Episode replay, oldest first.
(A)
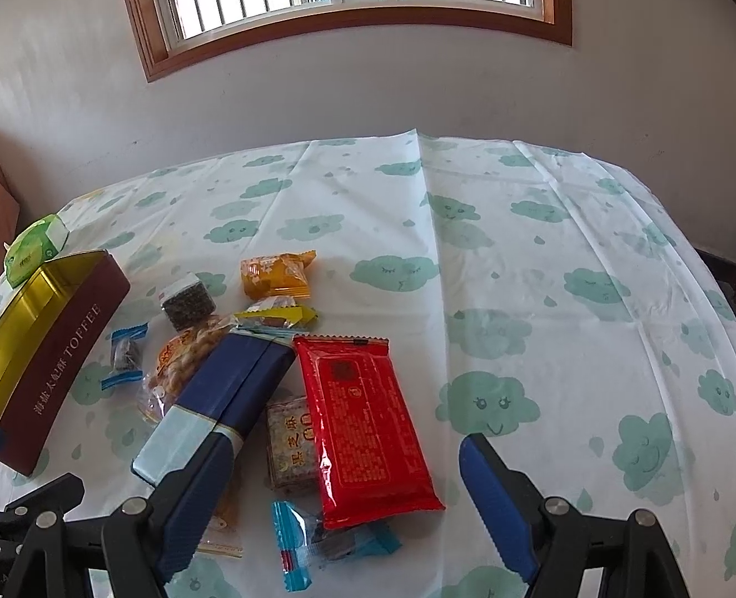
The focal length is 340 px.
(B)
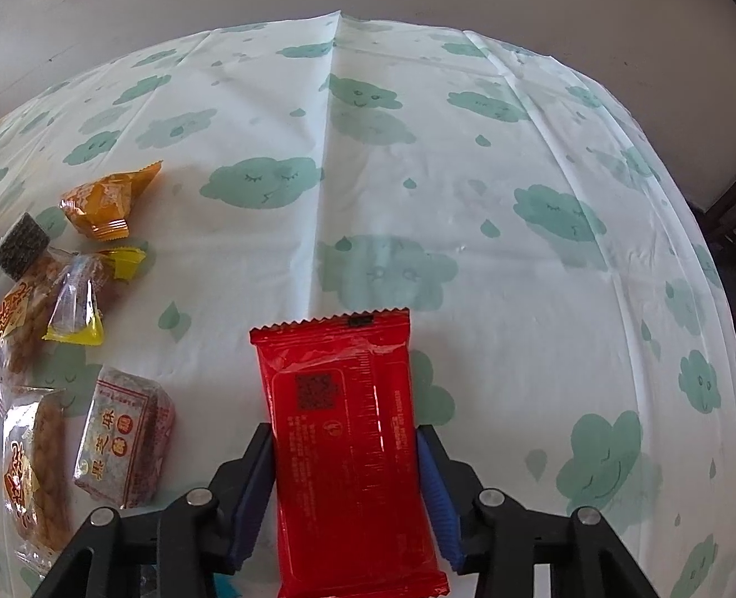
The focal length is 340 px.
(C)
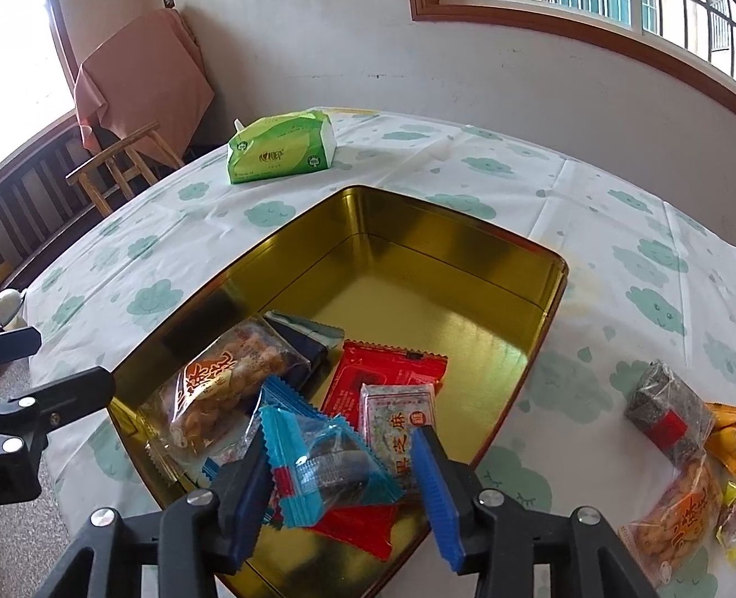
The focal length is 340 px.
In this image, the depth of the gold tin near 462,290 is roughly 24.0 cm.
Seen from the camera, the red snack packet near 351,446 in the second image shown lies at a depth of 10.4 cm.
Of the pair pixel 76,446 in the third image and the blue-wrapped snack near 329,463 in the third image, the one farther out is pixel 76,446 in the third image.
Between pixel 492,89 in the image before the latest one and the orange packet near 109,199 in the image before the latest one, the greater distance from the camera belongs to pixel 492,89 in the image before the latest one.
